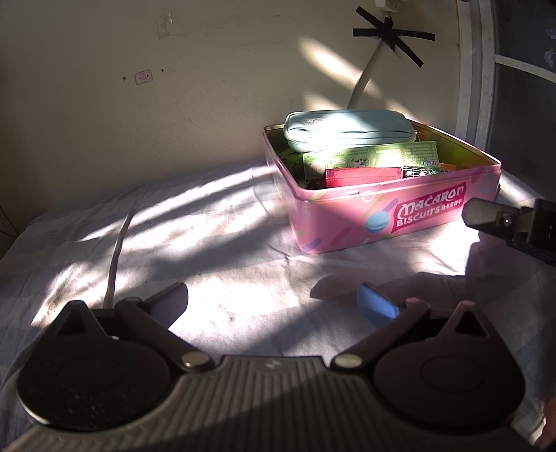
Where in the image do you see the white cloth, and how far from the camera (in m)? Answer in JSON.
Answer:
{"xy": [209, 236], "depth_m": 0.310}

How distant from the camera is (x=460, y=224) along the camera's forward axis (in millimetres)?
262

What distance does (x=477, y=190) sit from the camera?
0.246m

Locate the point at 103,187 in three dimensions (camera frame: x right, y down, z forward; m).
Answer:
(-0.367, -0.081, 0.479)

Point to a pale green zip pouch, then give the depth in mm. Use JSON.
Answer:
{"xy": [348, 130], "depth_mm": 382}

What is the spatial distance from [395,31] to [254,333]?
60.7 centimetres

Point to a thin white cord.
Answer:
[116,257]

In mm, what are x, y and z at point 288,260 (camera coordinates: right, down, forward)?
(17, 36, 261)

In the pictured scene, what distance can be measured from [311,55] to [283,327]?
466mm

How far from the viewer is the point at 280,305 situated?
0.712 feet

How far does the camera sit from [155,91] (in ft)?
1.319

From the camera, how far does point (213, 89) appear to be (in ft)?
1.397

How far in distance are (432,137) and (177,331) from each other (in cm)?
49.4

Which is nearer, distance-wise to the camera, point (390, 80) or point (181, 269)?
point (181, 269)

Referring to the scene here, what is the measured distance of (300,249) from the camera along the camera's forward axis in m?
0.272

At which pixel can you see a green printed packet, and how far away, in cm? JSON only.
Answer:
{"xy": [368, 156], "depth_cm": 33.3}

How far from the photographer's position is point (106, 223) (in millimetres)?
373

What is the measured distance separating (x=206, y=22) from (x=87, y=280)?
1.485 feet

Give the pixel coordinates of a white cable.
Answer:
(361, 83)

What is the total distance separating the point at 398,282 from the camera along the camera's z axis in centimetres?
21.4

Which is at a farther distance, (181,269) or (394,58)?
(394,58)

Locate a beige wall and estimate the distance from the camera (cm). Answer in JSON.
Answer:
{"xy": [139, 122], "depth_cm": 42.7}

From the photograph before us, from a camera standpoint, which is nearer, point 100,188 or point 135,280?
point 135,280
